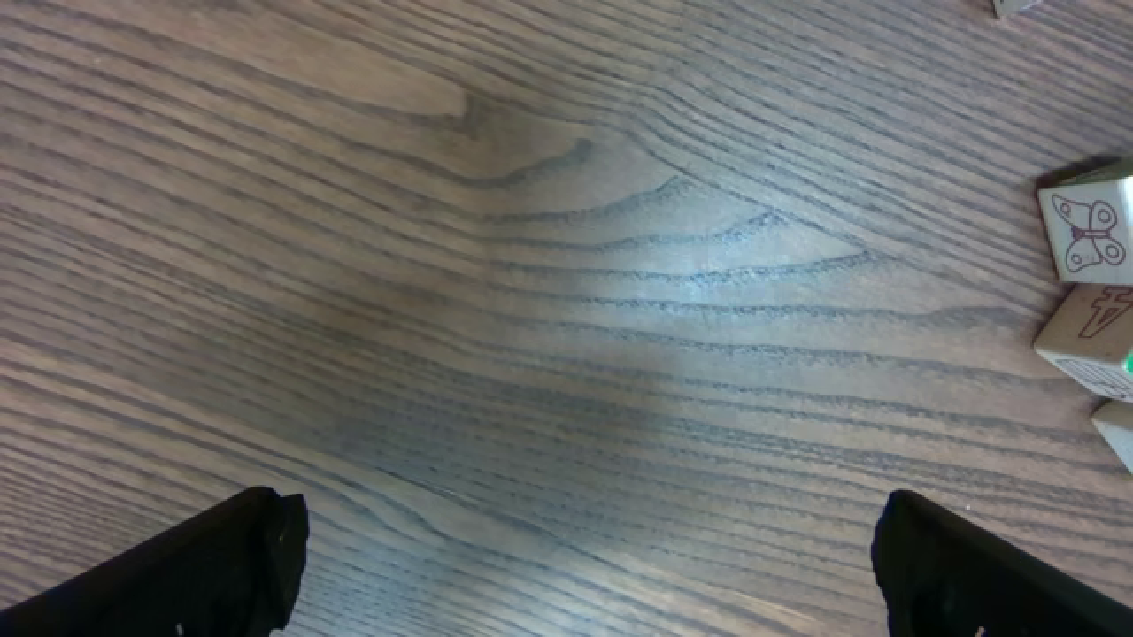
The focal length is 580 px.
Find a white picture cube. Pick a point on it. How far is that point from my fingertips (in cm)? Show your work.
Where the fingertips would meet: pixel (562, 523), depth ≈ 9.5 cm
White picture cube: pixel (1084, 342), depth ≈ 16.7 cm
Forward = object depth − fingertip depth = 16.7 − 9.5 = 7.2 cm
Right of the fingertips ≈ 15.2 cm
Down from the fingertips ≈ -2.7 cm
Total distance = √(forward² + right² + down²) = √(7.2² + 15.2² + (-2.7)²) = 17.0 cm
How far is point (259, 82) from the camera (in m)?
0.173
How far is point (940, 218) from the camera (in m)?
0.180
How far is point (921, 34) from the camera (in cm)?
17.5
